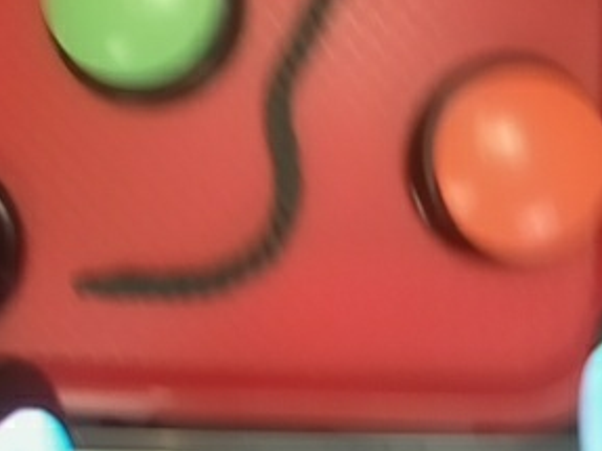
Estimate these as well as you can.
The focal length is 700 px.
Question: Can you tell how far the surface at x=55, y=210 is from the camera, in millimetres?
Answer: 305

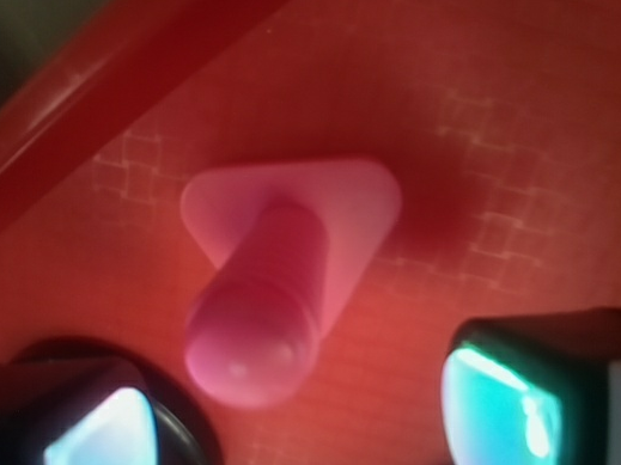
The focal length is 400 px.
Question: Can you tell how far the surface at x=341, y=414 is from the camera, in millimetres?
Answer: 110

